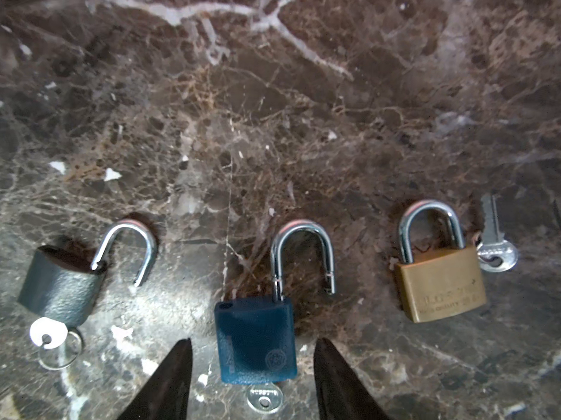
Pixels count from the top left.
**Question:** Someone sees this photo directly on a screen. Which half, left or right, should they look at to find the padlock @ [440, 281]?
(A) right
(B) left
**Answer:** A

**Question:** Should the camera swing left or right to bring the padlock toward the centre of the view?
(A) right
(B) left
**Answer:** A

